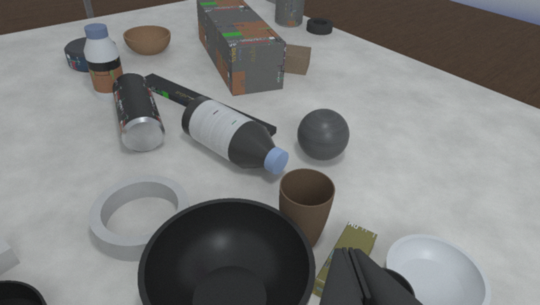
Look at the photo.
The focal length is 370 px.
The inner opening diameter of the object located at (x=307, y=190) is 49mm.
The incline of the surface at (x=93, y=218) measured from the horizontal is 0°.
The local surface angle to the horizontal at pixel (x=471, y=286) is 50°.
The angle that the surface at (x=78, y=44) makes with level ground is 0°.
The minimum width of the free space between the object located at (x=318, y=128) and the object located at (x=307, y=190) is 86mm.
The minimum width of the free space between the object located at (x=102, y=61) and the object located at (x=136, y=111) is 15mm.
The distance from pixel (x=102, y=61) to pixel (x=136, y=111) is 132mm.
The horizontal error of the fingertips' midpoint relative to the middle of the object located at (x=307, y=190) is 152mm.
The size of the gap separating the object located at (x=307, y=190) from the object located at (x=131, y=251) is 94mm.
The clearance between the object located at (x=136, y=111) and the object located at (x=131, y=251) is 68mm.
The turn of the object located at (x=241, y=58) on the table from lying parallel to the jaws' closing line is 68°.
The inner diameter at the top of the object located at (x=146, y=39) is 81mm.
